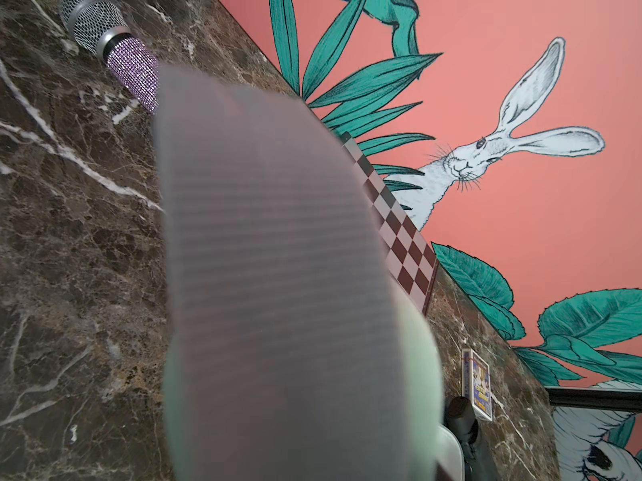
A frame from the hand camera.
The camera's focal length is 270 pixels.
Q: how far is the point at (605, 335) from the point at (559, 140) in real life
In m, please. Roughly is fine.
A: My estimate is 0.45 m.
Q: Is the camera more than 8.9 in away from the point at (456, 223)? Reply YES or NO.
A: YES
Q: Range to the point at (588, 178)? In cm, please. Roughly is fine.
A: I'd say 43 cm.
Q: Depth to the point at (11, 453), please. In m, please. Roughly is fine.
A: Depth: 0.15 m.
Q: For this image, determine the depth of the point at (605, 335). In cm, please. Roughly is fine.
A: Close to 61 cm.
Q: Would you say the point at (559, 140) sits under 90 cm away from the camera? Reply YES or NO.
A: YES
